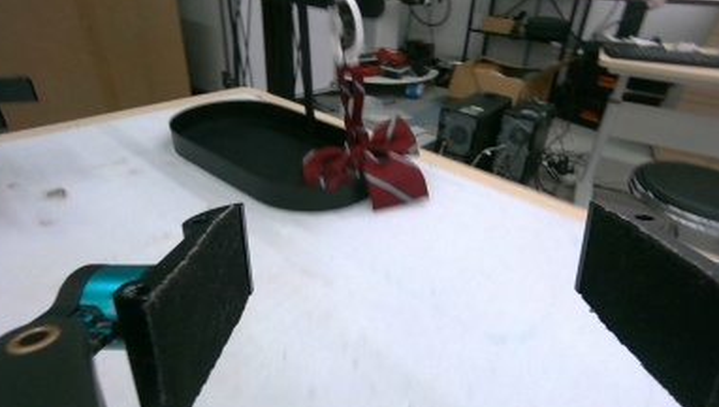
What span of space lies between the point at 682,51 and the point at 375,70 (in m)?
1.967

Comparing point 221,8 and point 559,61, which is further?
point 559,61

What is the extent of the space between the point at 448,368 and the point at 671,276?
0.204 m

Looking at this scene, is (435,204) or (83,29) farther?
(83,29)

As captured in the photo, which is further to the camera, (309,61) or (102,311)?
(309,61)

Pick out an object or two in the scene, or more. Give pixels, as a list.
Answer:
- tie (367, 161)

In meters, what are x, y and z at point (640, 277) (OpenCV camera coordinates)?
(0.055, 0.015, 0.078)

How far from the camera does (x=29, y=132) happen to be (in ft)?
1.779

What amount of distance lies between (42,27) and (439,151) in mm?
1556

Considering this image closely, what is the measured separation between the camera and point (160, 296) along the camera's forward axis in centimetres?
6.4

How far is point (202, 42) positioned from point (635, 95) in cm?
240.7

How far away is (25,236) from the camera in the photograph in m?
0.351

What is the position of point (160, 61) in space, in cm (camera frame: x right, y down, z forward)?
(-86.1, -61.8, 180.0)

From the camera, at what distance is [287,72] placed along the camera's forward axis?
1388mm

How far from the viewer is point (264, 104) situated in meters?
0.592

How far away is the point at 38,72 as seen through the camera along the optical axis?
152.8cm

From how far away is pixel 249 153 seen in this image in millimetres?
511

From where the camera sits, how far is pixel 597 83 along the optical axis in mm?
2604
